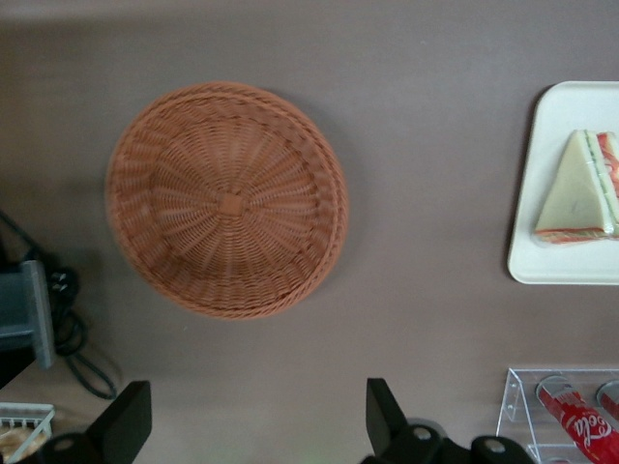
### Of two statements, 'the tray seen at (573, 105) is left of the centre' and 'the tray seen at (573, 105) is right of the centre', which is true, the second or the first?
The second.

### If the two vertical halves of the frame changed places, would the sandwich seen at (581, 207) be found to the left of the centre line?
Yes.

